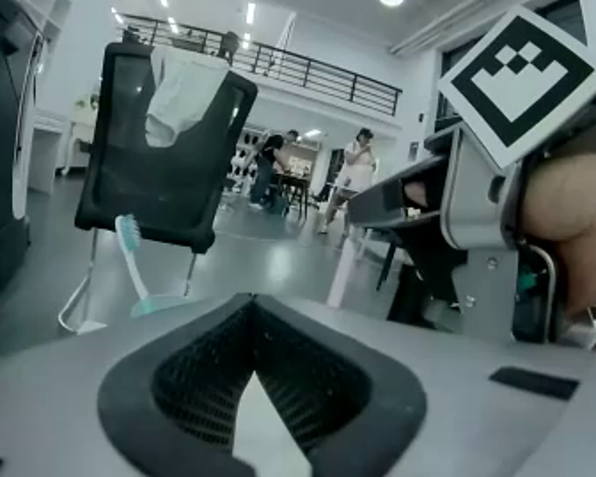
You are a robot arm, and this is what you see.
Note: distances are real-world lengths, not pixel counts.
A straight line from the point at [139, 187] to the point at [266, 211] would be 370.0 cm long.
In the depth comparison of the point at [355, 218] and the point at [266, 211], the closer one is the point at [355, 218].
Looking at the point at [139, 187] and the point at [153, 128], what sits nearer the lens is the point at [153, 128].
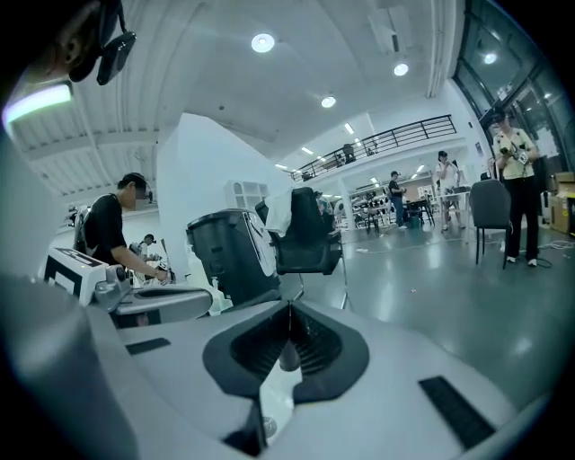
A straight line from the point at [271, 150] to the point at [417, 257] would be 711.4 cm long.
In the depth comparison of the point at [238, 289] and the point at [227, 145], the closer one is the point at [238, 289].
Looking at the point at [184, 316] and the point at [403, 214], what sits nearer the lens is the point at [184, 316].
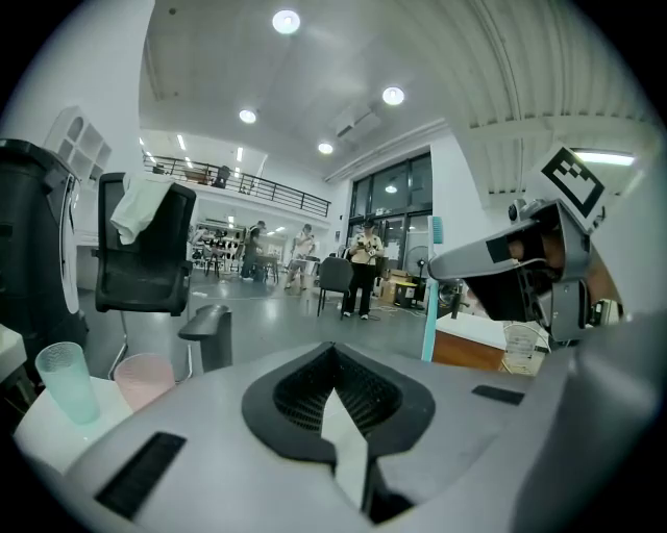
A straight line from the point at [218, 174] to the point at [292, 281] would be 446.6 cm long.
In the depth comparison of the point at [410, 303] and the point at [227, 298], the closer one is the point at [227, 298].
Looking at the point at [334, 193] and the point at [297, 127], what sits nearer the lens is the point at [297, 127].
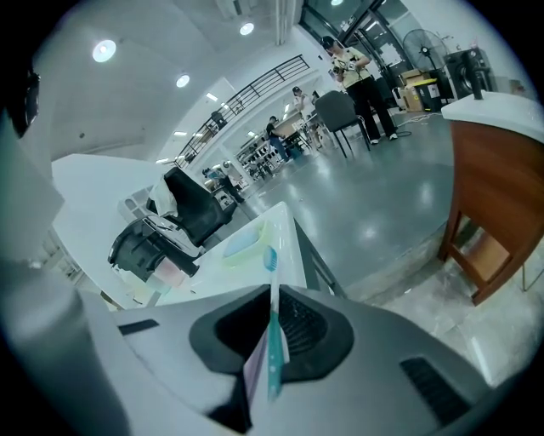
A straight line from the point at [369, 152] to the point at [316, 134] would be 215.0 cm long.
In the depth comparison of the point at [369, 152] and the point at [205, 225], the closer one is the point at [205, 225].
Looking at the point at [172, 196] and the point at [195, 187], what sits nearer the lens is the point at [172, 196].
